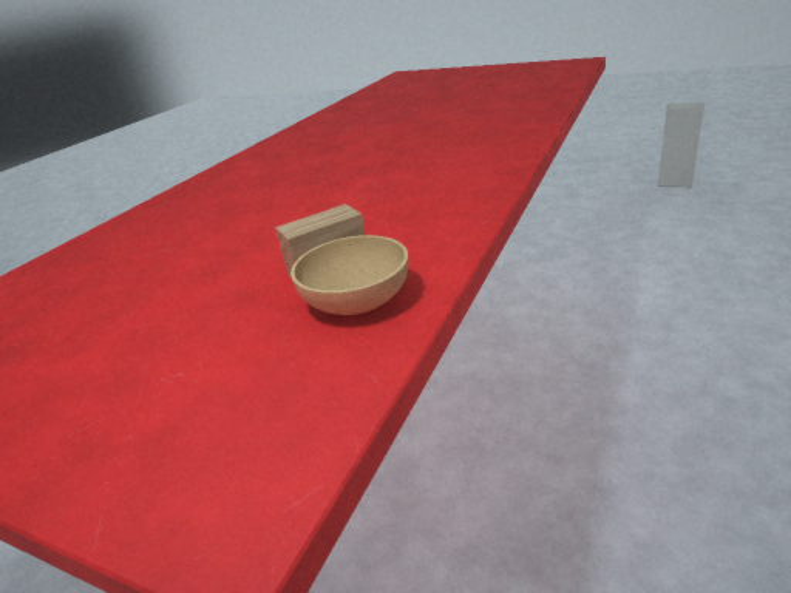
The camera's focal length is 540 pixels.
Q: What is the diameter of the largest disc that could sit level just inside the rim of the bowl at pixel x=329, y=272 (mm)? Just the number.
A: 99
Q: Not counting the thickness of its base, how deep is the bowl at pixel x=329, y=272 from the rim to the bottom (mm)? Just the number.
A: 38
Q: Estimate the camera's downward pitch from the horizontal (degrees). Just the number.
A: 31
